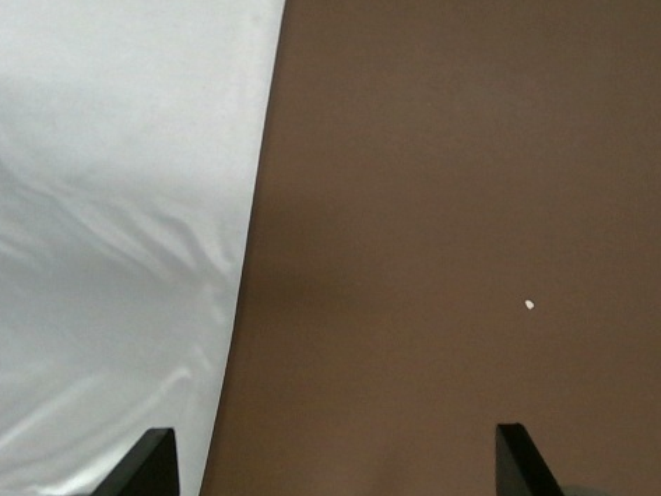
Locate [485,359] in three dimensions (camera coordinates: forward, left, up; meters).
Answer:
(0.563, -0.164, -0.118)

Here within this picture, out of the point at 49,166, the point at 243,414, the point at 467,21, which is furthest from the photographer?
the point at 243,414

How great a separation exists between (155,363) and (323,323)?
0.180 metres

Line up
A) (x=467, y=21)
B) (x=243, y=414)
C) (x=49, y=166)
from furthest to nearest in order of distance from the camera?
1. (x=243, y=414)
2. (x=49, y=166)
3. (x=467, y=21)

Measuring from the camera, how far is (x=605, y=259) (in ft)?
1.755

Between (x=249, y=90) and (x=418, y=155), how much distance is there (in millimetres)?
174

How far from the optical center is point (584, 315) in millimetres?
548

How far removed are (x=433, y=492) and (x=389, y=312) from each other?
0.217 metres

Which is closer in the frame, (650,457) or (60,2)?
(60,2)

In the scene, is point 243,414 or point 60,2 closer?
point 60,2

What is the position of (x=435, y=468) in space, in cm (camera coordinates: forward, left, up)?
(59.2, -11.6, -24.3)

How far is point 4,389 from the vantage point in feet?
1.948

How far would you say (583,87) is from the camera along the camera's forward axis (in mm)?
503

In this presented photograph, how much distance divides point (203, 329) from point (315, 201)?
0.577ft

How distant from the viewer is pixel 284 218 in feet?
1.788

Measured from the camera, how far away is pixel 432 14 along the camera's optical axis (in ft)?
1.634

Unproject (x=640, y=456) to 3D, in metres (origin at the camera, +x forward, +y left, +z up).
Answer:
(0.576, -0.345, -0.232)

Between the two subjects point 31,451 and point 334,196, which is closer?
point 334,196

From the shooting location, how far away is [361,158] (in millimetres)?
529

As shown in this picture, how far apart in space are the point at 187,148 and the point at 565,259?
0.394 meters

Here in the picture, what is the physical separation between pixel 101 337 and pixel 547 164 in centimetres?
48.7

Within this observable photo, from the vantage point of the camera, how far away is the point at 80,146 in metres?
0.540

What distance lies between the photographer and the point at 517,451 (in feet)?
0.419
